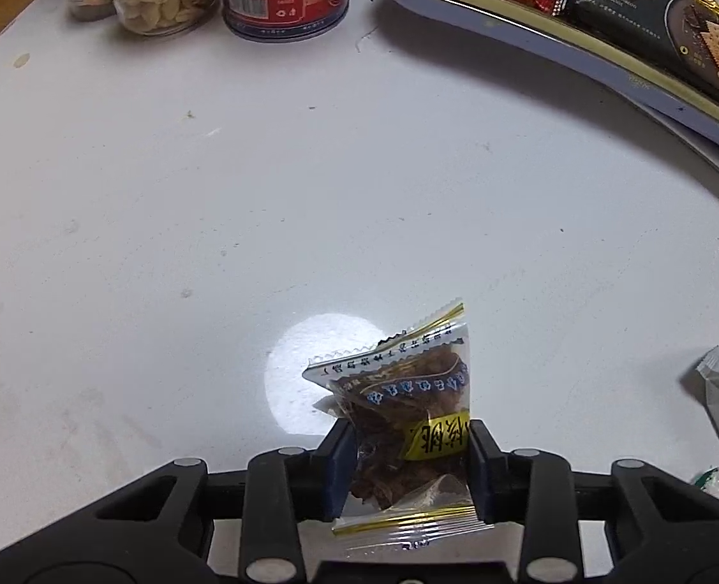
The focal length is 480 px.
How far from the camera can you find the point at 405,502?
5.27 inches

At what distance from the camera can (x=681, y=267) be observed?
193 millimetres

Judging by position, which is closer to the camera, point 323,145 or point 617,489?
point 617,489

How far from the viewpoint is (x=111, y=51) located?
0.707 feet

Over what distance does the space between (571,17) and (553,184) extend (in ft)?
0.266

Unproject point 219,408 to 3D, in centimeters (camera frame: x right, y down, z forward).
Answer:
(-5.0, 4.0, 16.0)

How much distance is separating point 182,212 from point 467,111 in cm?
13.6

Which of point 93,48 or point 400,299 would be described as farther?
point 93,48

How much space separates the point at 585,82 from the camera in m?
0.228

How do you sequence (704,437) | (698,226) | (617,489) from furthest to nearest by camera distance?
(698,226), (704,437), (617,489)

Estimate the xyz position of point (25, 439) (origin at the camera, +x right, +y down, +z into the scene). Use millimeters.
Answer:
(-135, 55, 148)

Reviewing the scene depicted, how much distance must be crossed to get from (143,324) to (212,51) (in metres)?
0.144

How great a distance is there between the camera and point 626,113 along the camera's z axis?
22.4 cm

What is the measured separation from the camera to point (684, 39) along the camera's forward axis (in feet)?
0.528

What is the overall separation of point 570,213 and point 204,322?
16.1 centimetres

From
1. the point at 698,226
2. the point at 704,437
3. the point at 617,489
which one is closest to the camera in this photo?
the point at 617,489

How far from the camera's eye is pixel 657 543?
0.179 feet

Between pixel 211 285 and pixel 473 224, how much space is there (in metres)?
0.107

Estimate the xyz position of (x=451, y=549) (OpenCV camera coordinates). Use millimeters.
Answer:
(30, 88, 142)

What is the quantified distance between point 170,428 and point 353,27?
21.1 cm

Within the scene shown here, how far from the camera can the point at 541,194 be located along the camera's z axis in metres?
0.199

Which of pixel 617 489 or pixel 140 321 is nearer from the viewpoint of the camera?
pixel 617 489

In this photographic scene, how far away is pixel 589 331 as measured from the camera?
178 millimetres
